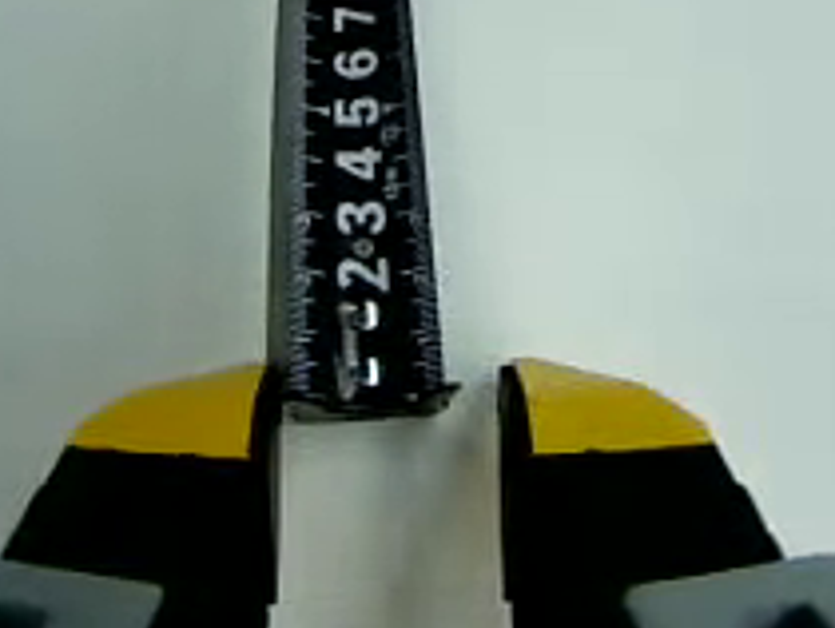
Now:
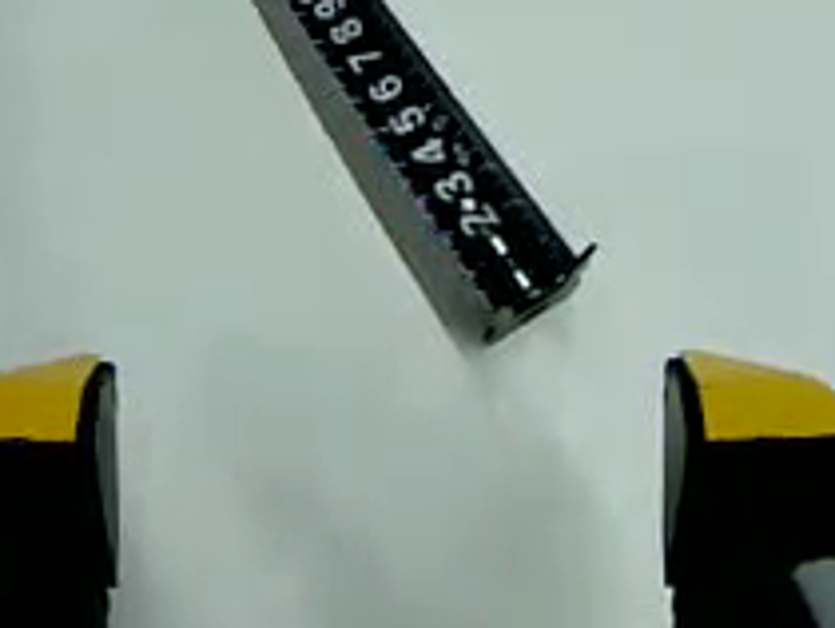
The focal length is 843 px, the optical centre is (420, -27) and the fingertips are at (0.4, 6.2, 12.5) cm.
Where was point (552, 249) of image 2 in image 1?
[422, 356]
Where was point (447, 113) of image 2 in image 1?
[402, 125]
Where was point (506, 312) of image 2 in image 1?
[329, 398]
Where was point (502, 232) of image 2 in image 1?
[383, 302]
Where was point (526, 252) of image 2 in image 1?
[395, 342]
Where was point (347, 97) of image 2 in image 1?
[306, 54]
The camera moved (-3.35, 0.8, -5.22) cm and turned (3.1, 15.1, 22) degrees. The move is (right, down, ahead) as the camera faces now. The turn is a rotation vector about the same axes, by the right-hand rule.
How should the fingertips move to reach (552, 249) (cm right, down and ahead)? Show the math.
Match in image 1: (422, 356)
Lens distortion: significant, but it mostly cancels in the depth
Corrected for the turn = (422, 356) rotated by (-3.1, -15.1, -22) degrees = (358, 429)
Disparity in x = 358 - 552 = -194 px
Pixels from centre = 358 - 420 = -62 px
Depth = (focal length * move right - pixels from centre * move ahead) / disparity = (843 * (-3.35) - (-62) * (-5.22)) / (-194) = (-2824.05 - 323.64) / (-194) = -3147.69 / (-194) = 16.2 cm
Right of the camera ~ 2.6 cm
Down from the camera ~ 5.6 cm
Offset = (right, down, depth) - fingertips = (2.6, 5.6, 16.2) - (0.4, 6.2, 12.5) = (2.2, -0.6, 3.7) cm
Between the fingers? no
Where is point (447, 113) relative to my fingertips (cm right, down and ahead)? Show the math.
Match in image 1: (402, 125)
Lens distortion: small
Corrected for the turn = (402, 125) rotated by (-3.1, -15.1, -22) degrees = (249, 216)
Disparity in x = 249 - 447 = -198 px
Pixels from centre = 249 - 420 = -171 px
Depth = (focal length * move right - pixels from centre * move ahead) / disparity = (843 * (-3.35) - (-171) * (-5.22)) / (-198) = (-2824.05 - 892.62) / (-198) = -3716.67 / (-198) = 18.8 cm
Right of the camera = (x - centre x) * depth / focal length = (447 - 420) * 18.8 / 843 = 0.6 cm
Down from the camera = (y - centre y) * depth / focal length = (113 - (-27)) * 18.8 / 843 = 3.1 cm
Offset = (right, down, depth) - fingertips = (0.6, 3.1, 18.8) - (0.4, 6.2, 12.5) = (0.2, -3.1, 6.3) cm
Between the fingers? no
